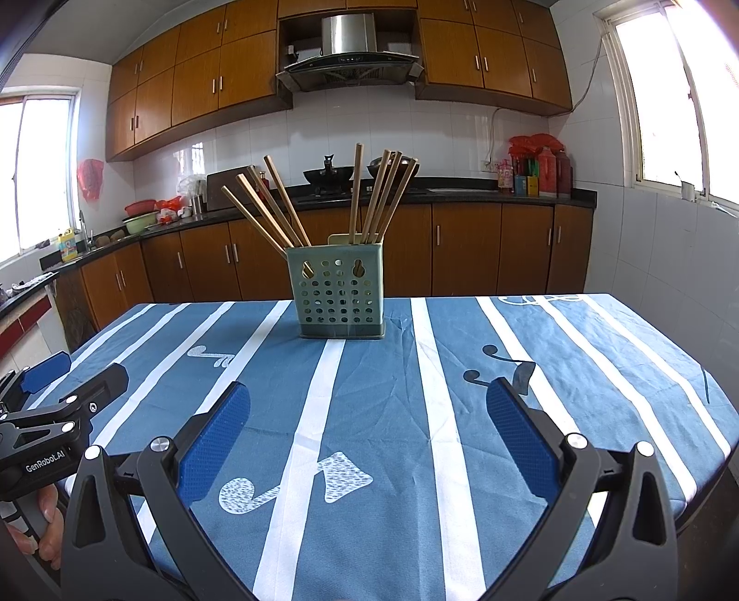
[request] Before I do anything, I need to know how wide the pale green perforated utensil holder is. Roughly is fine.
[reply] around 13 cm
